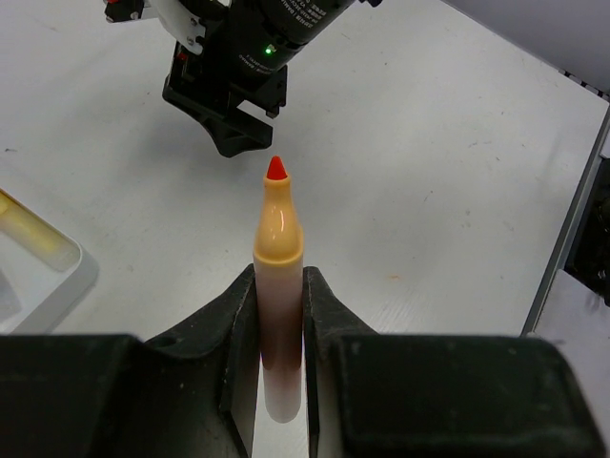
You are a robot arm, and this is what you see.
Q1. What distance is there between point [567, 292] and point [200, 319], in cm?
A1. 46.0

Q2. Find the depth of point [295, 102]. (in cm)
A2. 45.6

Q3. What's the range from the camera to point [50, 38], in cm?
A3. 43.3

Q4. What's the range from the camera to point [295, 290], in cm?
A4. 11.1

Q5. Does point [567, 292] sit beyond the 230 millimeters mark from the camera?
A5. Yep.

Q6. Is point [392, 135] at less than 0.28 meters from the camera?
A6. Nope.

